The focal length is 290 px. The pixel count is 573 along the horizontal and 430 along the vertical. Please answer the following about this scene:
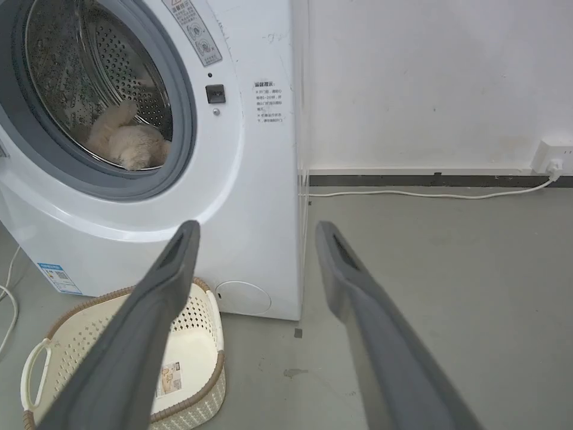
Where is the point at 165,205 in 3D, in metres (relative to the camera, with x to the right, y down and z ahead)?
(-0.214, -0.018, 0.496)

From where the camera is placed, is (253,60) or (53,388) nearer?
(253,60)

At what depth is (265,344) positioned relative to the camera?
637 mm

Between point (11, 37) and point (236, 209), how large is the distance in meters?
0.43

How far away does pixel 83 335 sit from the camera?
1.715ft

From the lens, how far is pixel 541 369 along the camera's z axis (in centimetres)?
56.9

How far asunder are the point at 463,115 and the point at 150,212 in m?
0.85

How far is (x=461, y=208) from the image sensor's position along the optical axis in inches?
36.05

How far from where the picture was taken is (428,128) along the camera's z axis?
89.3 cm

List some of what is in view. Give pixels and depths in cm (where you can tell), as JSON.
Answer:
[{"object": "socket", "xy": [555, 152], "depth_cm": 88.9}, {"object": "cable", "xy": [424, 193]}, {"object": "white wall", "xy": [453, 78], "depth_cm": 81.5}]

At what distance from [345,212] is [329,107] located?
0.31 metres

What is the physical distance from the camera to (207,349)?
610 millimetres

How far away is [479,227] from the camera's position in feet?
2.81

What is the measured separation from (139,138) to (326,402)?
25.92 inches

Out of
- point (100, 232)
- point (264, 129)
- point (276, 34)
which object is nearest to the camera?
point (276, 34)

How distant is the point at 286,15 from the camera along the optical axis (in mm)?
311

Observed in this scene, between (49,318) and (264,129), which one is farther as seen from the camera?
(49,318)

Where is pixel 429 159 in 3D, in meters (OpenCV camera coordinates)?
(0.420, -0.165, 0.943)
